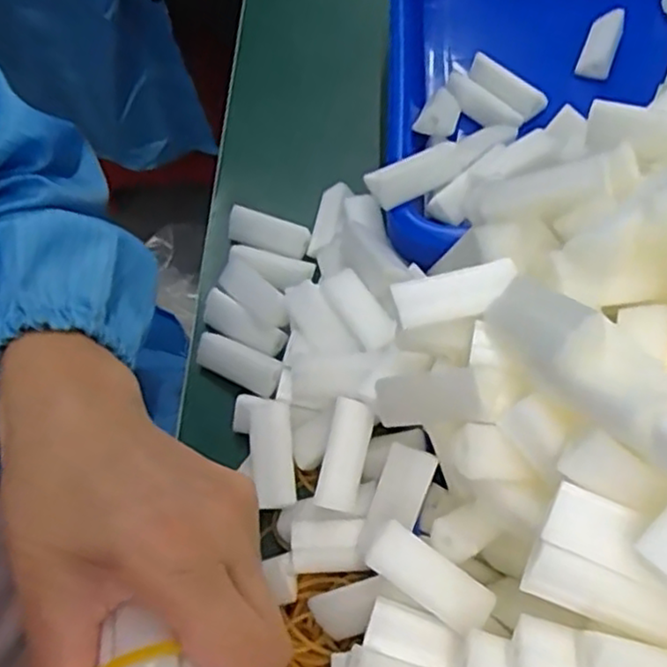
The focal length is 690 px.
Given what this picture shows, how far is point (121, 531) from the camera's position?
20.8 cm

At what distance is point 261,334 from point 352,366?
0.070m

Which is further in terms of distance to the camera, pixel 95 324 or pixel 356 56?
pixel 356 56

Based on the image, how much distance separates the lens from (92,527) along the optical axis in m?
0.214

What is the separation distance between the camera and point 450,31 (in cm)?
47.1

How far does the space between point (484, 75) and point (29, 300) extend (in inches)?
10.63

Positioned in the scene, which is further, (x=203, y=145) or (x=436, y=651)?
(x=203, y=145)

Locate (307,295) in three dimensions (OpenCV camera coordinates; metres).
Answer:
(-0.012, -0.018, 0.328)

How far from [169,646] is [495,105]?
0.313 m

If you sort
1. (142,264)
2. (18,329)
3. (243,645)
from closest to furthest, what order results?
(243,645) → (18,329) → (142,264)

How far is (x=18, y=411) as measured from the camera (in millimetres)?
244

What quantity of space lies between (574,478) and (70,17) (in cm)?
97.6

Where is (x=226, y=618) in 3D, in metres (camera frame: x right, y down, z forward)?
(-0.031, 0.083, 0.199)

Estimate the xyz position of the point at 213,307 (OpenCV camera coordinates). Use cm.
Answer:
(-6.3, -1.3, 36.3)

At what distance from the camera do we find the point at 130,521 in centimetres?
20.8

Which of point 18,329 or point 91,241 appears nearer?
point 18,329

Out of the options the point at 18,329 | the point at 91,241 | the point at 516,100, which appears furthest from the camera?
the point at 516,100

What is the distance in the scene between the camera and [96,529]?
8.37 inches

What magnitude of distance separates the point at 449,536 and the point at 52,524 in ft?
0.437

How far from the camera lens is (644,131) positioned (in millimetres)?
264

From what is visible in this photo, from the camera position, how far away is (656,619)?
0.627 ft

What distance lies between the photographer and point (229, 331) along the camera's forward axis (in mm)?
358

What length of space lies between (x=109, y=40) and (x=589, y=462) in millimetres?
938
